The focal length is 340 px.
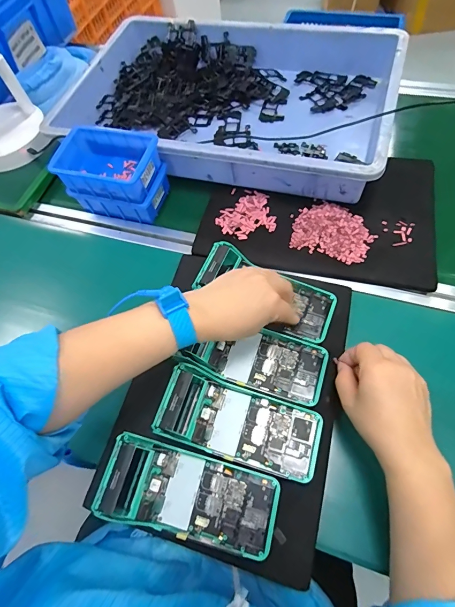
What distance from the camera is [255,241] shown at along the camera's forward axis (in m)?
0.513

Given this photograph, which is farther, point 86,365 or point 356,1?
point 356,1

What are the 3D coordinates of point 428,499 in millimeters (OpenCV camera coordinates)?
(164, 159, 280)

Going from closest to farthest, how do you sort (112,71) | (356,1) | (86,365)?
1. (86,365)
2. (112,71)
3. (356,1)

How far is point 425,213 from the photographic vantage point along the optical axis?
0.503 m

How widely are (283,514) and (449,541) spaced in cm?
14.5

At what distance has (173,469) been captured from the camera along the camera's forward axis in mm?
374

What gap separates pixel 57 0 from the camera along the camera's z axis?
72.8 cm

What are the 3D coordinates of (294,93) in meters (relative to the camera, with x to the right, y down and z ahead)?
(0.126, -0.395, 0.648)

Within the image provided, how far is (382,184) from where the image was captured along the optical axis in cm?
52.6

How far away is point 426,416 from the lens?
0.307 metres

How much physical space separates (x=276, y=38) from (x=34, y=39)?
49.4 centimetres

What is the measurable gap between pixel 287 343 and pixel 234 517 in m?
0.194

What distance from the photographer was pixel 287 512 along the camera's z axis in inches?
13.82

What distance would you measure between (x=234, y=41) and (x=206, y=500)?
0.769 metres

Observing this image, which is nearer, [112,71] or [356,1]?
[112,71]

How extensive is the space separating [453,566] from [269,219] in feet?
1.435

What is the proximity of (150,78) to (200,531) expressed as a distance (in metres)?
0.764

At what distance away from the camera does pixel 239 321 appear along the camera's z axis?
34.7 centimetres

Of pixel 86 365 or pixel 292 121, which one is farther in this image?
pixel 292 121

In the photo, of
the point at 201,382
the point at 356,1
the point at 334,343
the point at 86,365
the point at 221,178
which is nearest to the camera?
the point at 86,365

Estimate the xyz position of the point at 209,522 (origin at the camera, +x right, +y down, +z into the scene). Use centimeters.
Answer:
(-1.8, 21.9, 34.5)

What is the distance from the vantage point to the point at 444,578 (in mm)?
270
